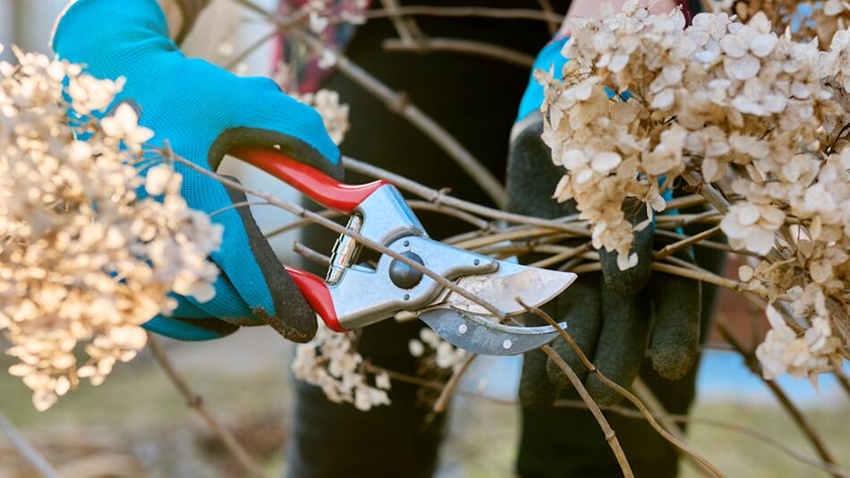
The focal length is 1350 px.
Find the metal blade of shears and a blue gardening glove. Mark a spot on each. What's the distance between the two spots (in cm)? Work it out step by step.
Metal blade of shears: pixel (487, 332), depth ≈ 54.5 cm
Blue gardening glove: pixel (607, 294), depth ≈ 59.1 cm
Difference across the image ≈ 5.6 cm
Depth difference = 59.1 - 54.5 = 4.6 cm
Distance = √(difference across the image² + depth difference²) = √(5.6² + 4.6²) = 7.2 cm
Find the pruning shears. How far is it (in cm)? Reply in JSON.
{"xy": [402, 279], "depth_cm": 56.0}
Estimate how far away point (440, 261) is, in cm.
55.7
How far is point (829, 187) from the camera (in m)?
0.467
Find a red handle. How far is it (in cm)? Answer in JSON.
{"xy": [309, 178], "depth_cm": 59.0}
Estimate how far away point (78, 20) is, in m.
0.613
